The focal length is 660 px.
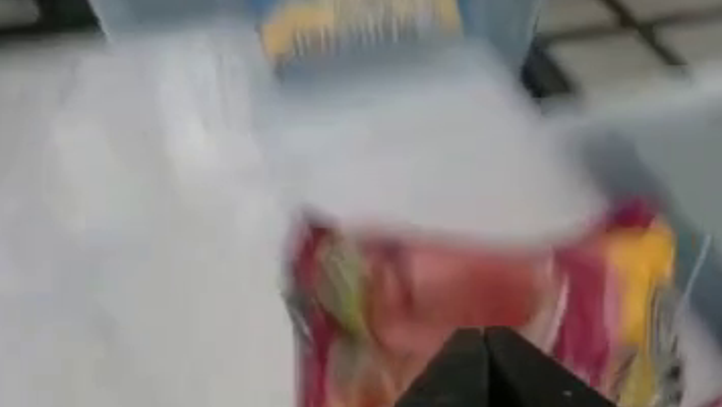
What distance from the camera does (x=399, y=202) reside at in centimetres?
33.8

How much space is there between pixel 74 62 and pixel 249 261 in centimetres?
20.4

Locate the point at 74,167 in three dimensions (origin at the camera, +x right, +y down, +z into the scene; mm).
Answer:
(-150, -18, 361)

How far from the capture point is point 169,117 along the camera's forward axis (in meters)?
0.39

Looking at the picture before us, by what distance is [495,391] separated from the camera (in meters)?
0.08

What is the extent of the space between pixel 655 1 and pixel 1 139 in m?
2.26

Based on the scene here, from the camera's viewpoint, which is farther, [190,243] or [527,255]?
[190,243]

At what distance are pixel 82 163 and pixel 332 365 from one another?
0.944 ft

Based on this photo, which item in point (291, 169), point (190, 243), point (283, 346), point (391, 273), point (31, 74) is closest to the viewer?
point (391, 273)

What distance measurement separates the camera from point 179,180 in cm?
35.2

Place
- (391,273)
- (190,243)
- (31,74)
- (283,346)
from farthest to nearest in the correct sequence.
1. (31,74)
2. (190,243)
3. (283,346)
4. (391,273)

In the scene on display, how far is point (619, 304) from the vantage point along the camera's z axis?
12.9 cm

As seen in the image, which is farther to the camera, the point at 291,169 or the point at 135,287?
the point at 291,169

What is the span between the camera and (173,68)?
0.42 metres

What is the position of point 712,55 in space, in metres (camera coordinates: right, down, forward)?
(1.096, -0.459, 1.985)

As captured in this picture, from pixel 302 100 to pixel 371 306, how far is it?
0.30 m

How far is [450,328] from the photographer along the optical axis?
11.4 cm

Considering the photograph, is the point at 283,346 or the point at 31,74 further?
the point at 31,74

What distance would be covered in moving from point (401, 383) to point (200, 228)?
232mm

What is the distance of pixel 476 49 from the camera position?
16.95 inches

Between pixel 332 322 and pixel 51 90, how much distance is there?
35.3 centimetres

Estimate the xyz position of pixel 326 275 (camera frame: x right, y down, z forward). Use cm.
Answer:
(-0.6, 1.3, 11.4)

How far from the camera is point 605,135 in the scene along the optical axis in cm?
35.6
